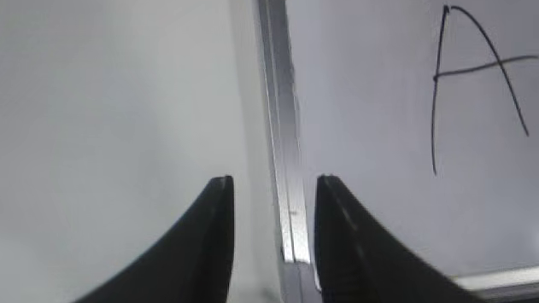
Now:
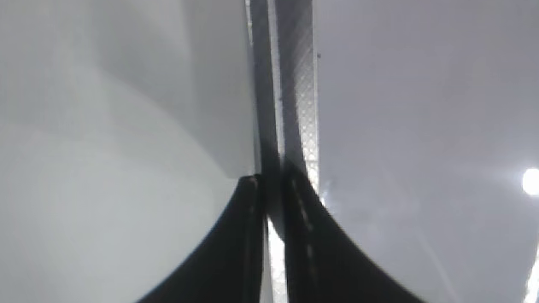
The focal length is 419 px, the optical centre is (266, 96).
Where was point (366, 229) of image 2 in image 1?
out of view
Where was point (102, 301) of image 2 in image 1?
[160, 12]
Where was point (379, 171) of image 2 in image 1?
out of view
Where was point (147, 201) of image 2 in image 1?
out of view
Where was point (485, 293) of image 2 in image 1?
[399, 25]
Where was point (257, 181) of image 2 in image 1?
on the gripper
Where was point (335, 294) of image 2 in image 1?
on the gripper
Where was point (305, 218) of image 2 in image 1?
on the gripper
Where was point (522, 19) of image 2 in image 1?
out of view
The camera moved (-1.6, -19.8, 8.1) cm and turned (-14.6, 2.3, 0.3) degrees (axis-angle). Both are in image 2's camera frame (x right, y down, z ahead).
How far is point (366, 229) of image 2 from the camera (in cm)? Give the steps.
In image 1: out of view, so can't triangulate
Depth by eye ≈ 15.6 cm
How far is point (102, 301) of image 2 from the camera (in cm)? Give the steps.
In image 1: (160, 12)
Lens distortion: small
Corrected for the turn = (160, 12) rotated by (14.6, -2.3, -0.3) degrees = (130, -109)
Shift in y = -109 - 301 = -410 px
Pixels from centre = -109 - 96 = -205 px
Depth = (focal length * move down - pixels from centre * move ahead) / shift = (419 * (-19.8) - (-205) * 8.1) / (-410) = (-8296.2 - (-1660.5)) / (-410) = -6635.7 / (-410) = 16.2 cm
